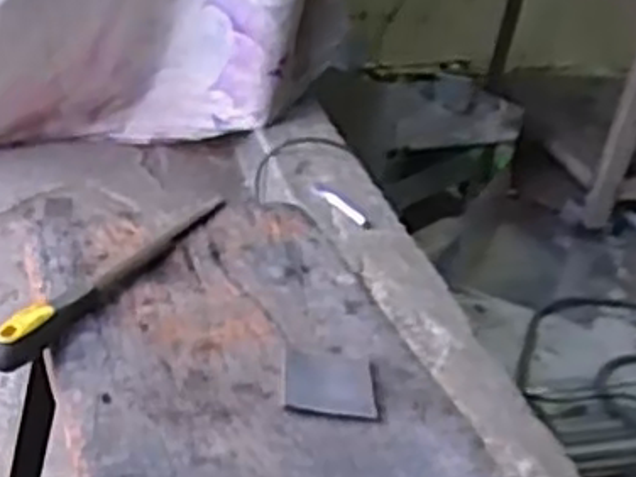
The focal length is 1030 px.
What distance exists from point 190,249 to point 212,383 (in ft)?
0.568

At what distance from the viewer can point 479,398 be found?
3.959ft

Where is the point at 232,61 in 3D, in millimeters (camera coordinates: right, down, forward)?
(-150, -304, 1796)

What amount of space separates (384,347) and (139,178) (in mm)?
1173

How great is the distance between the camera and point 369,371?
70.5 centimetres

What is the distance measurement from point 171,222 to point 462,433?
304 millimetres

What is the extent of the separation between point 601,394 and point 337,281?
1191mm

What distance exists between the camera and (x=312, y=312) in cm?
76.4

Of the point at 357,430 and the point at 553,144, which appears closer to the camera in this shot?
the point at 357,430

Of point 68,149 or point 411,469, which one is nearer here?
point 411,469

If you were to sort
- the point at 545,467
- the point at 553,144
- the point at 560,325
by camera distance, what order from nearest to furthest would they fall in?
1. the point at 545,467
2. the point at 560,325
3. the point at 553,144

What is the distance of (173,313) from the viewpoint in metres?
0.739

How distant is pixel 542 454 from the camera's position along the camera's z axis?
114.7 centimetres

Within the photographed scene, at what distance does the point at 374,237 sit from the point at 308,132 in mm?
344

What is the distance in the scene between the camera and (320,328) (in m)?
0.746

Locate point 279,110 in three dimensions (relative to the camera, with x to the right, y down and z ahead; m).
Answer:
(-0.068, -0.213, 1.760)

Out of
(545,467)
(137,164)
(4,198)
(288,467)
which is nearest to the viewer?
(288,467)

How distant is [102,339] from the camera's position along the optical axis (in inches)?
27.28

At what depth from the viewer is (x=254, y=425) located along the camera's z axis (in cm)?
64.0

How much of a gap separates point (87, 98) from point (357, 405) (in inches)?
52.90

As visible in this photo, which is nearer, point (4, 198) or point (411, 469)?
point (411, 469)

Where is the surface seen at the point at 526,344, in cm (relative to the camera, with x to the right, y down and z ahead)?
(36.9, 19.6, 199.6)

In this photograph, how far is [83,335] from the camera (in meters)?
0.694
